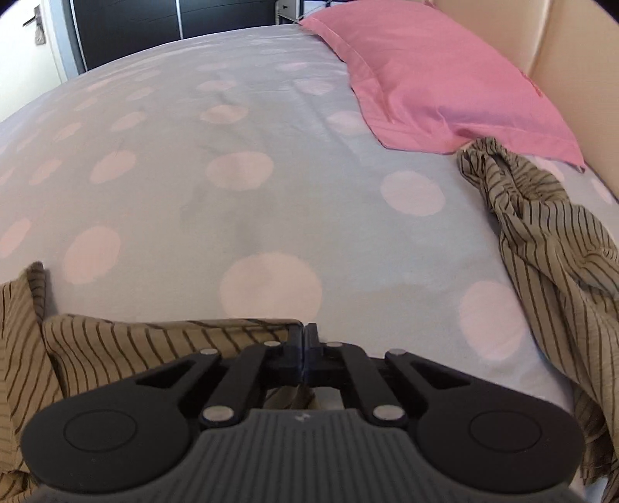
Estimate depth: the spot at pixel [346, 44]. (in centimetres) 54.8 cm
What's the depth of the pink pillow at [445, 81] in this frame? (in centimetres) 34.8 cm
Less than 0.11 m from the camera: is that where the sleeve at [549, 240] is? no
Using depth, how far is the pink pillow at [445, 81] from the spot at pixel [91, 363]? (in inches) 21.1 in
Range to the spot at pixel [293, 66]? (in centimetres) 52.7 cm
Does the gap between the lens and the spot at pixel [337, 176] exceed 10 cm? yes
